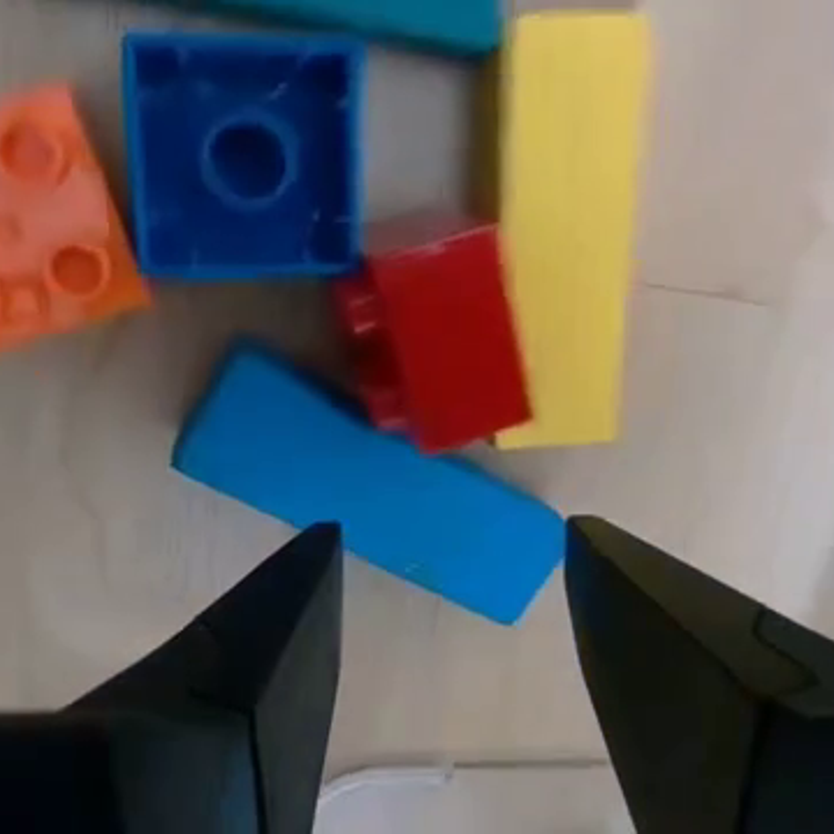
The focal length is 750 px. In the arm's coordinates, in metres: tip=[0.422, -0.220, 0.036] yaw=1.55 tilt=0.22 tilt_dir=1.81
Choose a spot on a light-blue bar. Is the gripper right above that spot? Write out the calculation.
Light-blue bar: pixel (369, 483)
Spot straight below the gripper: (404, 486)
Error right in the image: about -0.006 m
Error up in the image: about 0.001 m
Image right, in the arm's axes = (cos(yaw), sin(yaw)) = (cos(1.55), sin(1.55)) = (0.021, 1.000)
Image up, in the arm's axes = (-sin(yaw), cos(yaw)) = (-1.000, 0.021)
Move = error right * image right + error up * image up = -0.006 * (0.021, 1.000) + 0.001 * (-1.000, 0.021) = (-0.001, -0.006) m
Goal = tip + move = (0.422, -0.220) + (-0.001, -0.006) = (0.421, -0.226) m
Distance to move = sqrt((-0.001)^2 + (-0.006)^2) = 0.006 m
Lined up (within 0.02 m)? 0.006 < 0.02, so yes
